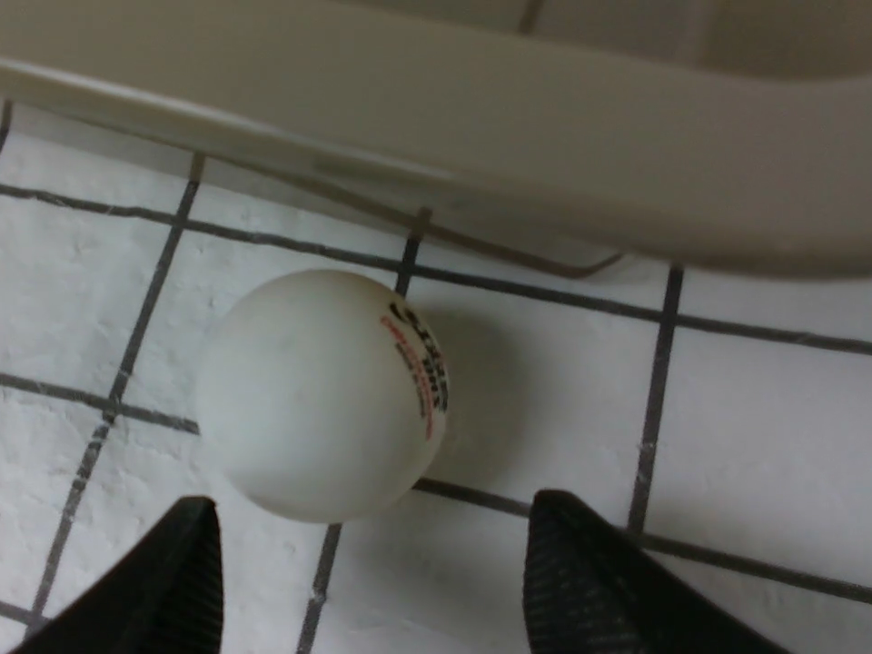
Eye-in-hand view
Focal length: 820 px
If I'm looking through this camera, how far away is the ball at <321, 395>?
The camera sees the ball at <321, 395> at a depth of 11.4cm.
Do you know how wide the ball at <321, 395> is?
Measured across, the ball at <321, 395> comes to 3.7cm.
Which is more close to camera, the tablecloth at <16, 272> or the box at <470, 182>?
Depth-wise, of the tablecloth at <16, 272> and the box at <470, 182>, the nearer is the box.
